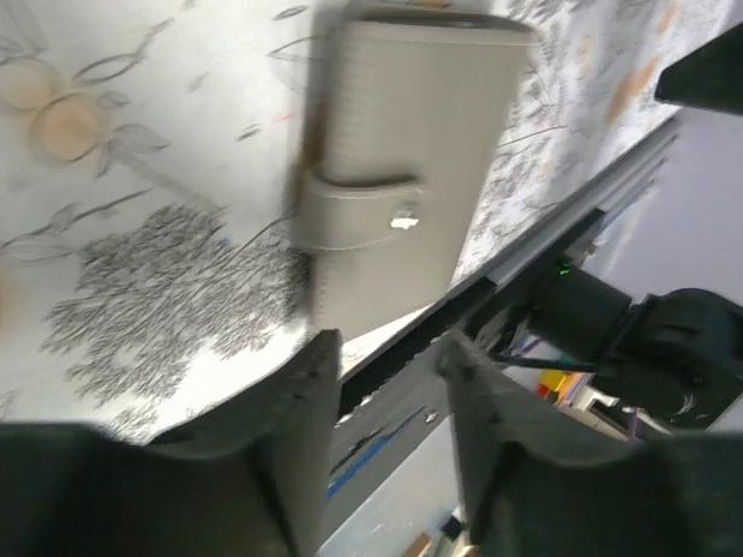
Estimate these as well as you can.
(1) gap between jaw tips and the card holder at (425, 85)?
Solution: 7.2 centimeters.
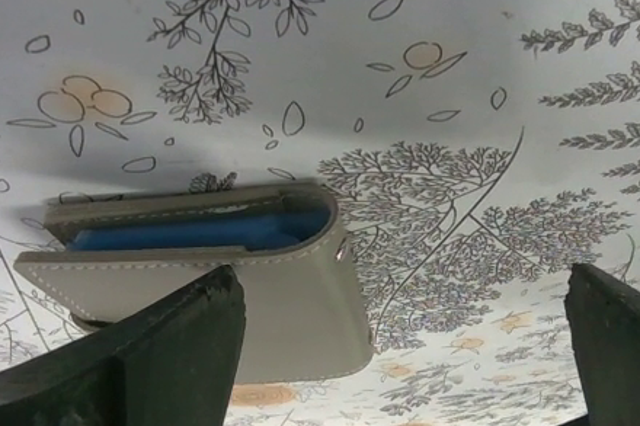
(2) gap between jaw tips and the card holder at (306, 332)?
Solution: 5.6 centimeters.
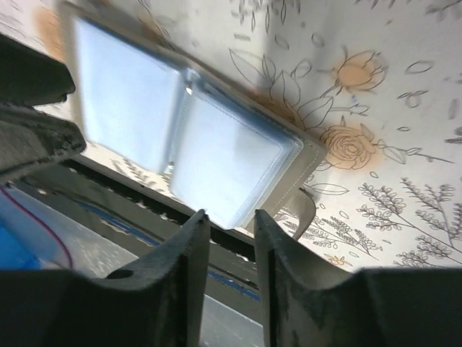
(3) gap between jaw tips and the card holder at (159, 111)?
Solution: 7.7 centimeters.
